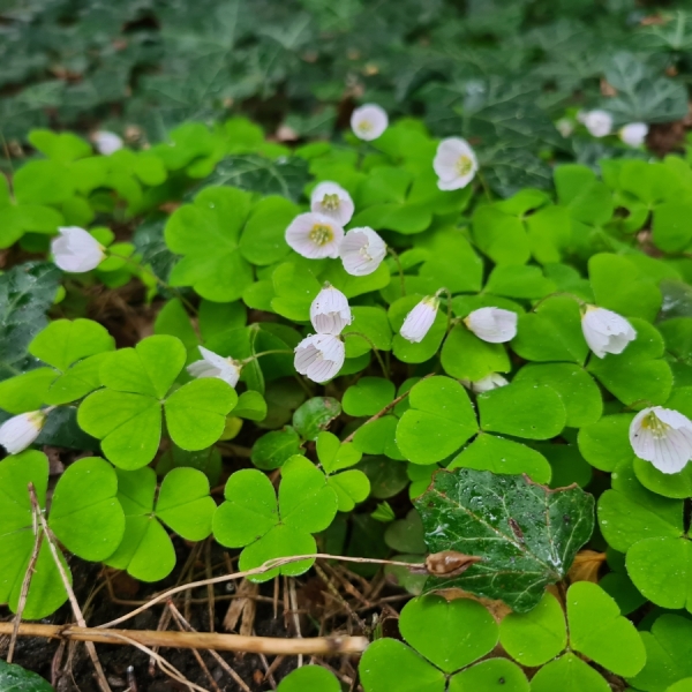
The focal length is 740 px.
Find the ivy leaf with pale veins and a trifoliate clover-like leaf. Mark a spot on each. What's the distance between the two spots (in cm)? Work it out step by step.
Ivy leaf with pale veins: pixel (504, 533), depth ≈ 19.3 cm
Trifoliate clover-like leaf: pixel (150, 400), depth ≈ 21.6 cm
Difference across the image ≈ 10.4 cm
Depth difference = 21.6 − 19.3 = 2.3 cm
Total distance = √(difference across the image² + depth difference²) = √(10.4² + 2.3²) = 10.7 cm
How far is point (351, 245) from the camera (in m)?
0.23
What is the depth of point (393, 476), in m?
0.22
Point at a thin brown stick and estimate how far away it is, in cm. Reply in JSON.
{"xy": [258, 571], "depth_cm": 18.7}
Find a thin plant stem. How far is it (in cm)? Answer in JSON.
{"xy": [25, 585], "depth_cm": 18.9}
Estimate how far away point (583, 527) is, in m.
0.19
